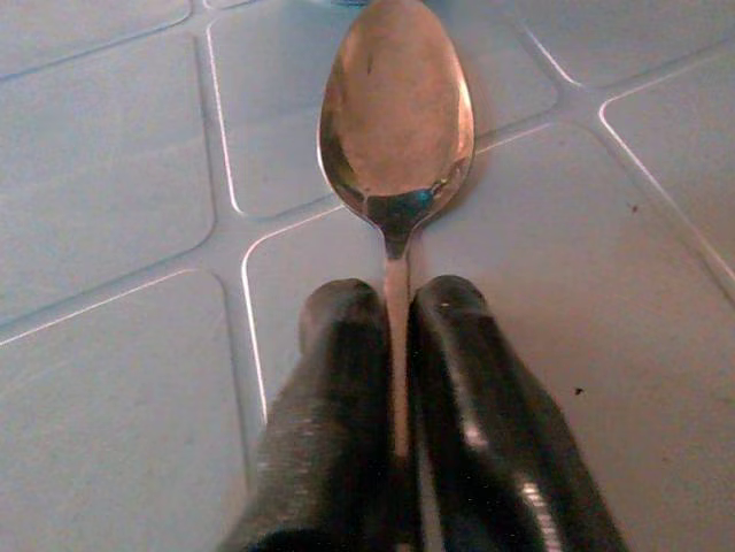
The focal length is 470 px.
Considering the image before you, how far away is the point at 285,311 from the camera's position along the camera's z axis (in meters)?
0.109

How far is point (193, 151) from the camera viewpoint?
0.136 meters

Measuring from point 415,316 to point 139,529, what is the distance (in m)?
0.069

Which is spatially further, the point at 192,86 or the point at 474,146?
the point at 192,86

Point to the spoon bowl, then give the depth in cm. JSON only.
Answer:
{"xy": [395, 115], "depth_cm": 12.4}

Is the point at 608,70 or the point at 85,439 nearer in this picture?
the point at 85,439

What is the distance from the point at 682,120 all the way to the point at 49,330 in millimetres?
172

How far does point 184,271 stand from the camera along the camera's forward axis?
0.389 feet

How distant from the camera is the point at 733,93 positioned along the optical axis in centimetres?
12.5

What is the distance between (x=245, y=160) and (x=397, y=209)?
1.84 inches

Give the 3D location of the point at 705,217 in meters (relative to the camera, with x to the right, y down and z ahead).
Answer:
(0.081, -0.012, 0.110)

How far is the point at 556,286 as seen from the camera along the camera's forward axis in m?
0.107

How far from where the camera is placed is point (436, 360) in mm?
74

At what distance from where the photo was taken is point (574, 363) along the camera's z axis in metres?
0.099

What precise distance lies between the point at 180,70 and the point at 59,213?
0.199 ft

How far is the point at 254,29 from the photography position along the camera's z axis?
6.14 inches

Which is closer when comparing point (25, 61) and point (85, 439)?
point (85, 439)

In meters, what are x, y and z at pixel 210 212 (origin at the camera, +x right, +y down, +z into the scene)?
(-0.042, -0.015, 0.125)
